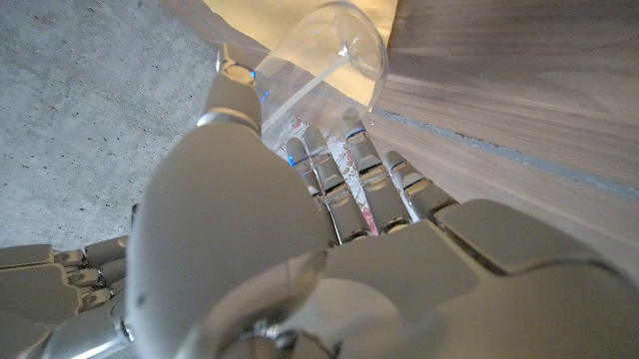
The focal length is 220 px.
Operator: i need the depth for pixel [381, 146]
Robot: 44.0 centimeters
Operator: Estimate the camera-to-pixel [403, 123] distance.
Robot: 28.6 centimeters
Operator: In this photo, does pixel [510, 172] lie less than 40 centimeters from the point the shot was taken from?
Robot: yes
